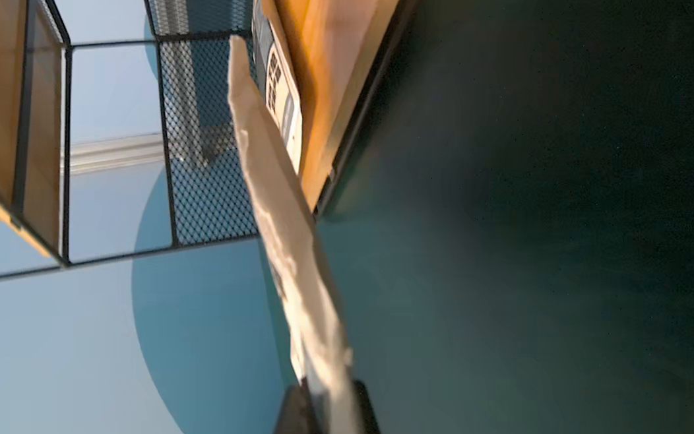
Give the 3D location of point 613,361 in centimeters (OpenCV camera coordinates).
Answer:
(5.4, 2.7, 10.0)

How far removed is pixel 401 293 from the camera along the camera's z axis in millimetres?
190

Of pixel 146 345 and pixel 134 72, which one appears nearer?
pixel 134 72

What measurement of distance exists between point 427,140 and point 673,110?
0.077m

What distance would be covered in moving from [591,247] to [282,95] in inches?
7.28

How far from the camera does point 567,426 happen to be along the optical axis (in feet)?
0.381

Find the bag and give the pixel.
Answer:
[288, 227]

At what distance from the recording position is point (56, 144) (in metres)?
0.259

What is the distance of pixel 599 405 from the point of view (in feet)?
0.347

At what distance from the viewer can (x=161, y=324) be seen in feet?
2.238

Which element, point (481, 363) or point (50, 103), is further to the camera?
point (50, 103)

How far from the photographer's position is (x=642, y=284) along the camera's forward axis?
0.090 meters

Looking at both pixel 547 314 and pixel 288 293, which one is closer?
pixel 288 293

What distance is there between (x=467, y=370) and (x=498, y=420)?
16 millimetres

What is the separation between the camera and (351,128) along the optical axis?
0.206m

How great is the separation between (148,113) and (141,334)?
1.050 ft

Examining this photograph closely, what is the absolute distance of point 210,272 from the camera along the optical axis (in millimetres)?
720

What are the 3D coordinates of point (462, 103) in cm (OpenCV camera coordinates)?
(3.2, -3.1, 12.9)
